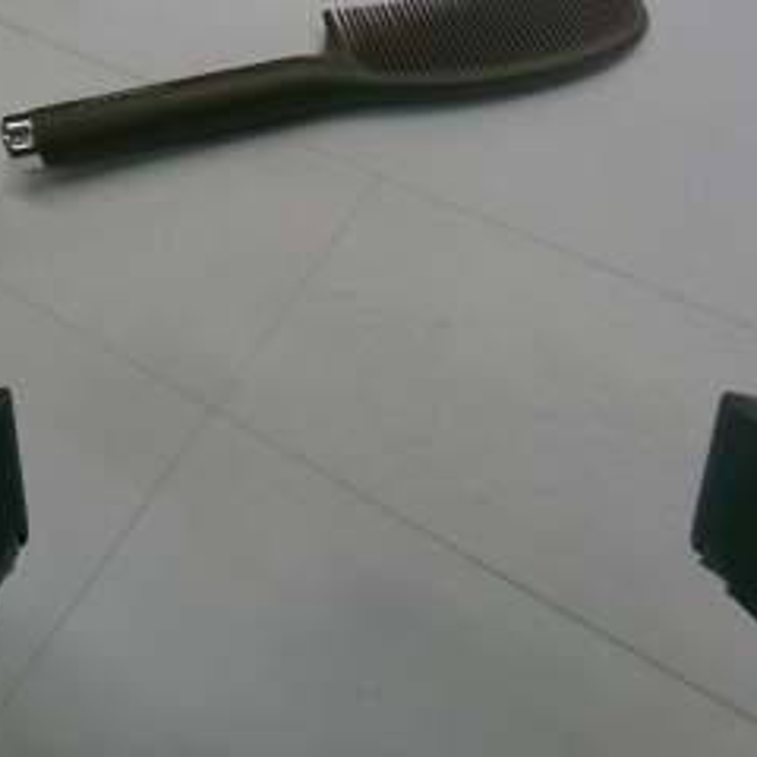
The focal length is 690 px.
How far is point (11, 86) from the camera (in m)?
0.252
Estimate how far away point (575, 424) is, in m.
0.177
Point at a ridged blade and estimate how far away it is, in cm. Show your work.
Position in the image: (408, 36)
Opposite edges: (345, 36), (607, 36)
Size in the image = 607 - 345 = 262 px
True size ≈ 8.7 cm
Depth = focal length * true size / size in the image = 690 * 8.7 / 262 = 22.9 cm
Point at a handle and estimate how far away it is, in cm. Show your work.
Position in the image: (156, 118)
Opposite edges: (6, 148), (352, 76)
Size in the image = sqrt((352 - 6)^2 + (148 - 76)^2) = 353 px
True size ≈ 11.2 cm
Depth = focal length * true size / size in the image = 690 * 11.2 / 353 = 21.9 cm
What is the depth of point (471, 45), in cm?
22.7
